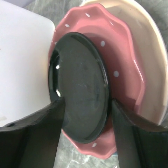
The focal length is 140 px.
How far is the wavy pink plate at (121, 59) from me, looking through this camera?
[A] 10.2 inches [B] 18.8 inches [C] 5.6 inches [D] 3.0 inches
[C] 5.6 inches
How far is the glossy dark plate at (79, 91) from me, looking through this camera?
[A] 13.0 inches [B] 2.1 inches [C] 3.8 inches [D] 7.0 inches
[D] 7.0 inches
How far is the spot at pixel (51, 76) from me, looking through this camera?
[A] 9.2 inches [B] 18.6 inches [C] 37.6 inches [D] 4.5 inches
[A] 9.2 inches
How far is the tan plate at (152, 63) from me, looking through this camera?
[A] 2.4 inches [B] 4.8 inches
[B] 4.8 inches
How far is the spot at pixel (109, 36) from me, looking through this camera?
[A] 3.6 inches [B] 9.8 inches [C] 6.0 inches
[C] 6.0 inches
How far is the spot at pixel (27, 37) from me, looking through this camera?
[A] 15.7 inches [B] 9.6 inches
[B] 9.6 inches
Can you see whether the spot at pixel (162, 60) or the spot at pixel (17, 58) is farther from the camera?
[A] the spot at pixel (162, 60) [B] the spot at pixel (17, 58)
[B] the spot at pixel (17, 58)
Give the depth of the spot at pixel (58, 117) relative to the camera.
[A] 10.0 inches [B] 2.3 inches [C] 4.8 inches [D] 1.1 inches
[C] 4.8 inches
